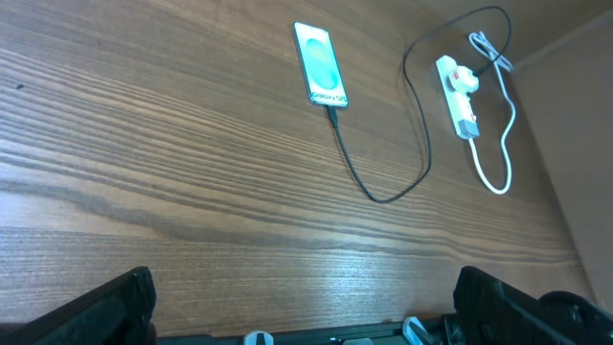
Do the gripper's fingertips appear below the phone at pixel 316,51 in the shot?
yes

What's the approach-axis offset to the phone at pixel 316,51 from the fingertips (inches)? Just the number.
17.6

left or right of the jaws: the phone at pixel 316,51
right

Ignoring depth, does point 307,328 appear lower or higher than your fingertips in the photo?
lower

